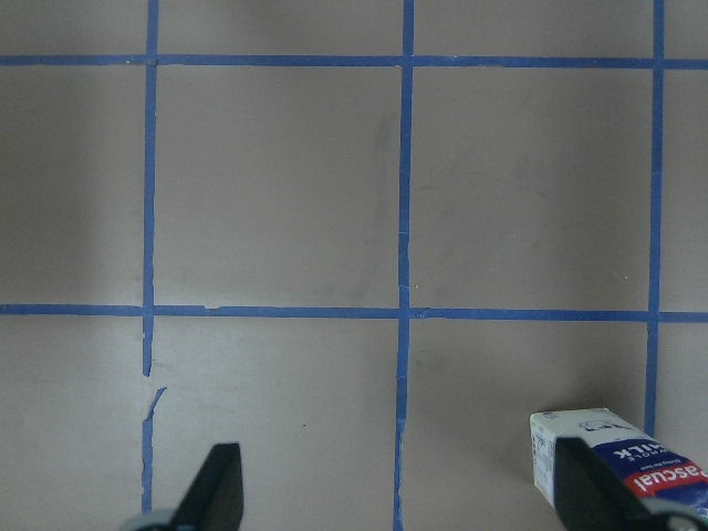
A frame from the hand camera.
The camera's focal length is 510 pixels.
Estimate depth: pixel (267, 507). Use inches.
19.6 inches

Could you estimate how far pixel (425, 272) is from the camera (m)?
0.489 metres

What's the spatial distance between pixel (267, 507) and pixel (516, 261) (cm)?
33.6 centimetres

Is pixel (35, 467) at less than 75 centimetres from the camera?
yes

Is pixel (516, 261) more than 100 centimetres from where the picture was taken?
no

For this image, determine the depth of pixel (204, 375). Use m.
0.494 metres

